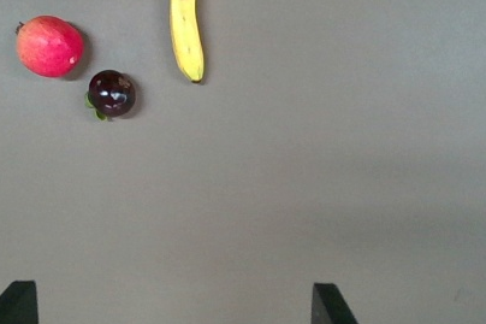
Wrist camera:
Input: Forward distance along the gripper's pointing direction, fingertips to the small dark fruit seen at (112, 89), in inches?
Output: 16.9in
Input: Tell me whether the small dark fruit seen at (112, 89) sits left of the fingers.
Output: yes
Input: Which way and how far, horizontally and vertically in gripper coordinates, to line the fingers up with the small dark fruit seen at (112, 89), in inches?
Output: left: 4.1in, then up: 3.0in
